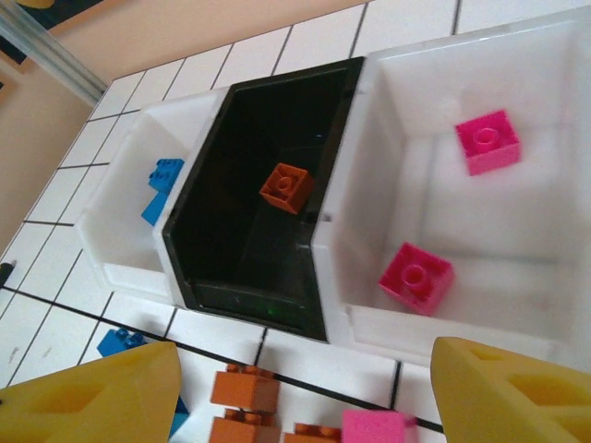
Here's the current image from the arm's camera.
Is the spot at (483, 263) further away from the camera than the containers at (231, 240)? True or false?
False.
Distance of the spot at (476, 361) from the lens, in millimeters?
74 mm.
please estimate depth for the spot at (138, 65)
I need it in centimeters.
62.8 cm.
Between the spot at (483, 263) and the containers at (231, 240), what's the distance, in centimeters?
18.3 cm.
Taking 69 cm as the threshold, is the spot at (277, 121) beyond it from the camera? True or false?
False.
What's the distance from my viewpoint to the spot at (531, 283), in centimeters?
20.1 cm.
